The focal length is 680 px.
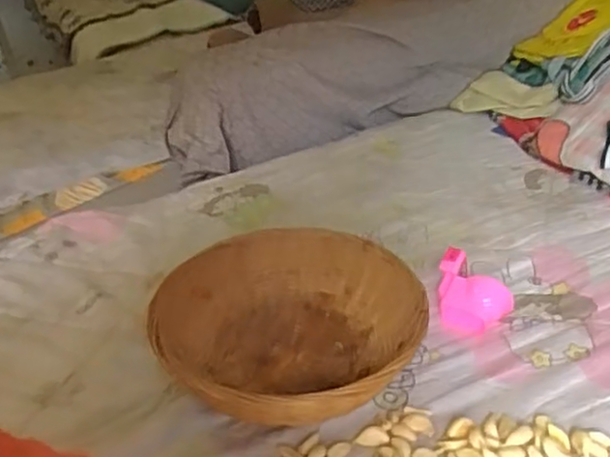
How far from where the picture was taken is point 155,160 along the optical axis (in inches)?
45.71

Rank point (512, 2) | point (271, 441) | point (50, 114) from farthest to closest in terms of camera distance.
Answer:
point (50, 114) > point (512, 2) > point (271, 441)

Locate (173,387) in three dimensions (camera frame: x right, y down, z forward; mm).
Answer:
(-121, 146, 627)

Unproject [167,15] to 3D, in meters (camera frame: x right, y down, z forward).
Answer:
(-0.397, -0.615, 1.972)

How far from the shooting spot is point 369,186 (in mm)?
927

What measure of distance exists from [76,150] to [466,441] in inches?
36.73

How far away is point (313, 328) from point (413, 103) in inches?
22.24

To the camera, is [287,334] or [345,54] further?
[345,54]

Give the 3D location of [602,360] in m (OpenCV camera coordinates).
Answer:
(0.271, 0.121, 0.625)

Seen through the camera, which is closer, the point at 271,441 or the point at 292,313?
the point at 271,441

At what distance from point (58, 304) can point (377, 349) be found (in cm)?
36.5

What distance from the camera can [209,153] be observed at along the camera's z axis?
40.23 inches

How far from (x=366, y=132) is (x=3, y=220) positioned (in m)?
0.597

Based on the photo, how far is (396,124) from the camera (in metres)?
1.111

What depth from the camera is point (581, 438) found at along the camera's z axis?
1.799 ft

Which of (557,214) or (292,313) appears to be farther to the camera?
(557,214)

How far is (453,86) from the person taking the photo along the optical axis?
1.129 meters

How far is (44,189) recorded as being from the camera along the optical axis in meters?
1.127

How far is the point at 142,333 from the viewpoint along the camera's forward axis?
0.700 meters

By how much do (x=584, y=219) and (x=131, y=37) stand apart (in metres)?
1.485

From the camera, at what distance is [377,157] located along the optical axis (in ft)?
3.300

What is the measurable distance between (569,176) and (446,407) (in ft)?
1.404

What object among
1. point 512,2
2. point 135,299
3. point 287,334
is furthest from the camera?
point 512,2
